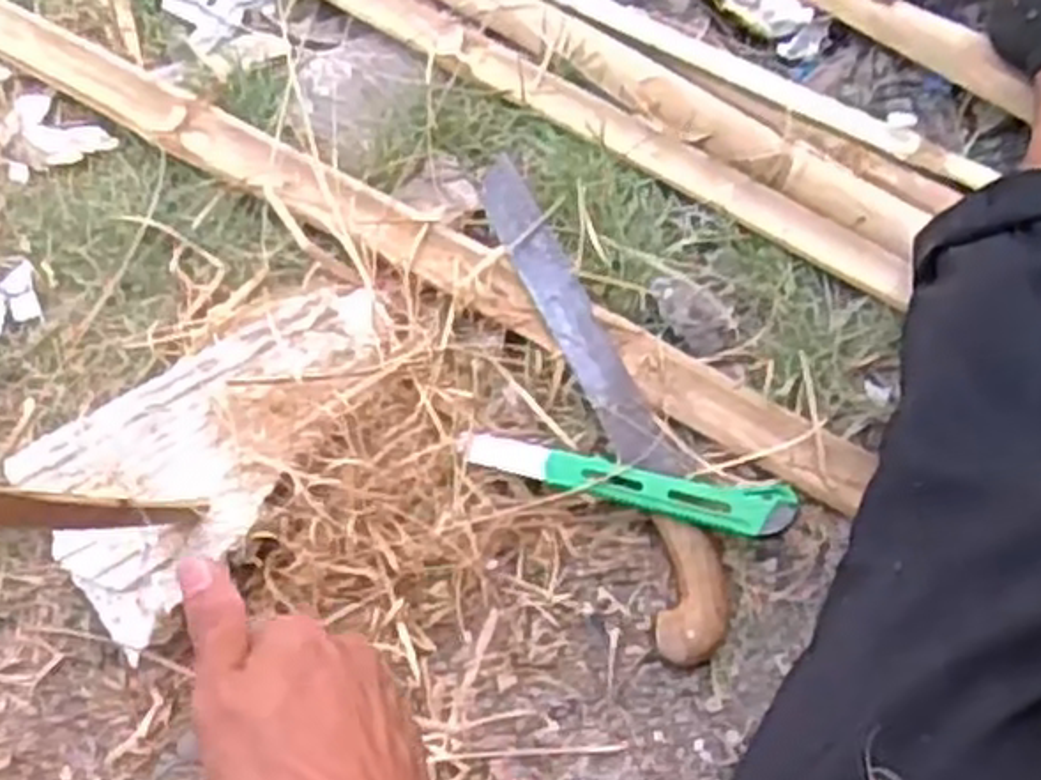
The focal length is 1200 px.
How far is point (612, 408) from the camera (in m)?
0.692
